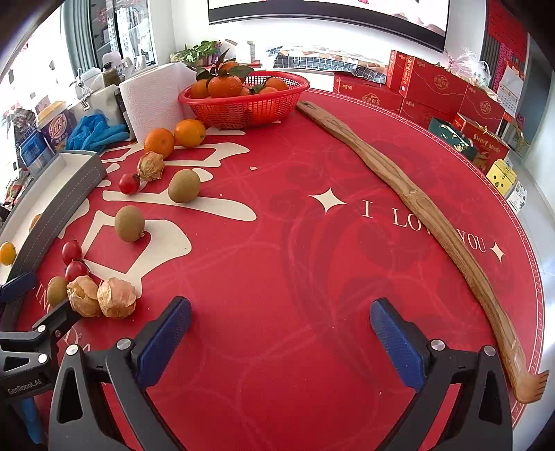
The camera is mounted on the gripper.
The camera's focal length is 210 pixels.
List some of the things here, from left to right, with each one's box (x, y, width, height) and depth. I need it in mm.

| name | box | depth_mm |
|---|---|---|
| dried physalis fruit | [97, 278, 39, 40] | 91 |
| brown kiwi fruit | [114, 205, 31, 37] | 128 |
| white paper towel roll | [119, 62, 77, 81] | 175 |
| red cherry tomato | [119, 173, 21, 22] | 158 |
| dried physalis fruit | [137, 152, 27, 30] | 165 |
| brown kiwi fruit | [168, 169, 33, 34] | 145 |
| red plastic basket | [178, 71, 132, 58] | 199 |
| red gift box | [334, 74, 69, 39] | 956 |
| red gift box | [399, 99, 53, 31] | 927 |

